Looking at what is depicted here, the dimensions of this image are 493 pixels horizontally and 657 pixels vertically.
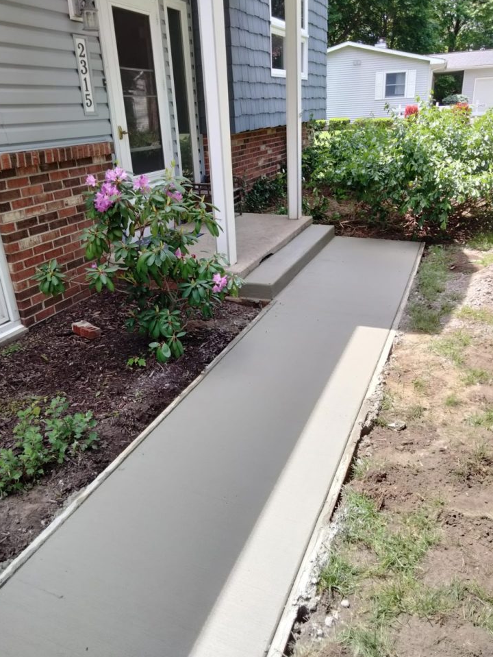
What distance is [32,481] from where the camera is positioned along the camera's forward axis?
7.44ft

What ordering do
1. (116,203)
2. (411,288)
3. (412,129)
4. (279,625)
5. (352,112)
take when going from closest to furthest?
(279,625) < (116,203) < (411,288) < (412,129) < (352,112)

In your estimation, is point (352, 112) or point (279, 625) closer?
point (279, 625)

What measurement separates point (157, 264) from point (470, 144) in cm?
425

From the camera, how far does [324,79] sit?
9.58 metres

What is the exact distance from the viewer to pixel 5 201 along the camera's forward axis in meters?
3.32

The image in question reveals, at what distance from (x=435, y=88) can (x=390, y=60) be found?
444 inches

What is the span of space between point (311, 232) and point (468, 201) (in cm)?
191

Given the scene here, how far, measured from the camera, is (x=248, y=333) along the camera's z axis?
12.1ft

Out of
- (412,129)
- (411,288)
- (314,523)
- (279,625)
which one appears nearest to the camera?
(279,625)

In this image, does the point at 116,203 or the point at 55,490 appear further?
the point at 116,203

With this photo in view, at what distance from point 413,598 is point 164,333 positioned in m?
1.94

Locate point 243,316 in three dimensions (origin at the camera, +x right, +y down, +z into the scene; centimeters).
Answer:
(-2, -10, 404)

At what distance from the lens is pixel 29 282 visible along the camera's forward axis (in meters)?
3.58

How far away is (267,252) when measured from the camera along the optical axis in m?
4.90

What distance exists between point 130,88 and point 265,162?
3.48 meters

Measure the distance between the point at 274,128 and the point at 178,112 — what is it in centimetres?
294

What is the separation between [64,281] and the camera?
136 inches

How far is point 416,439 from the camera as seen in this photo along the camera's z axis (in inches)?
99.6

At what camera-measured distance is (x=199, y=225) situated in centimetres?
330

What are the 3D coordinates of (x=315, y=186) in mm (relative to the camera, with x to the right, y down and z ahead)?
(1013, -2098, 7452)

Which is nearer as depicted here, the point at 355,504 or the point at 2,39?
the point at 355,504

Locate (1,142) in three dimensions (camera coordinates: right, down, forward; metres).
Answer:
(-1.59, -1.21, 3.27)
